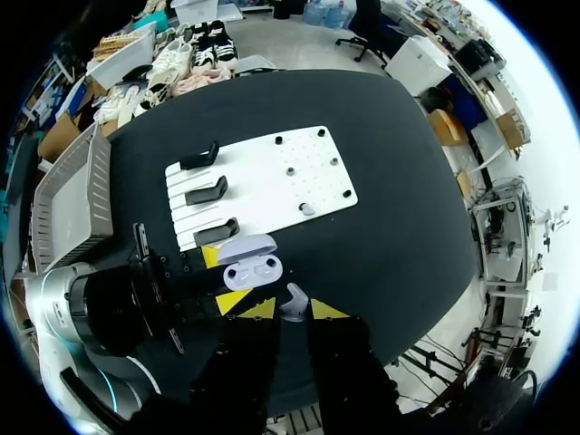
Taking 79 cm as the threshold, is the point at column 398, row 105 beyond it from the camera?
no
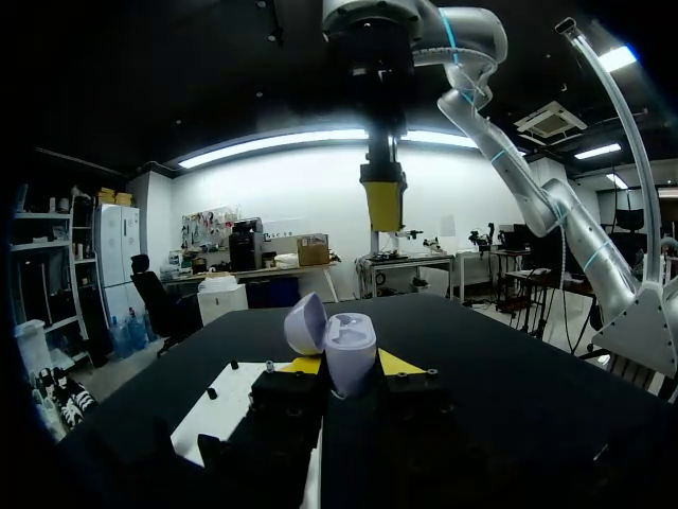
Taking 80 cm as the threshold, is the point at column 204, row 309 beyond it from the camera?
yes
